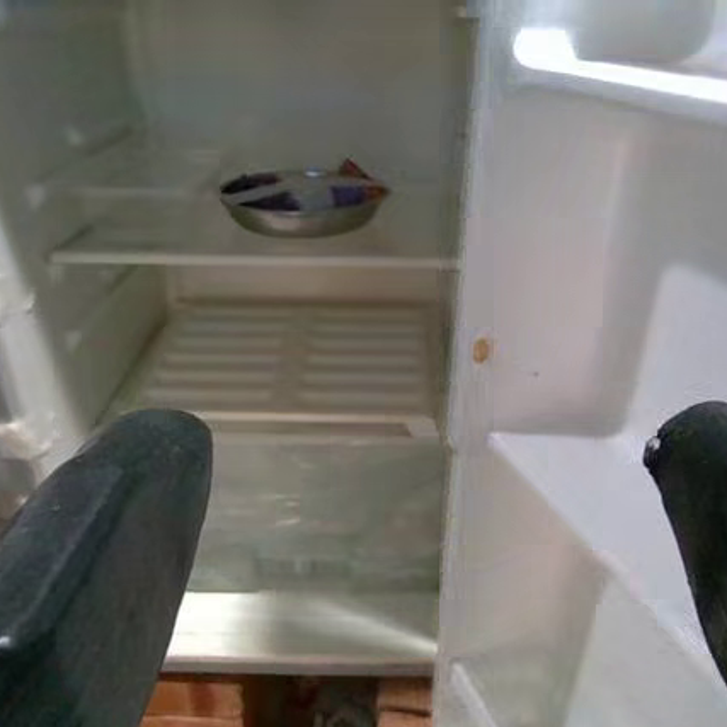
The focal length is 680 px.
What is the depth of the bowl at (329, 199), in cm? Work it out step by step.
Actual size ≈ 14.5 cm
Endpoints: (229, 213), (389, 192)
Size in the image = √((389 − 229)² + (213 − 192)²) = 161 px
Depth = focal length × actual size ÷ size in the image = 680 × 14.5 ÷ 161 = 61.2 cm
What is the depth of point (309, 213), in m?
0.586
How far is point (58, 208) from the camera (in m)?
0.534
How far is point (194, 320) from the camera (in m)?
0.802
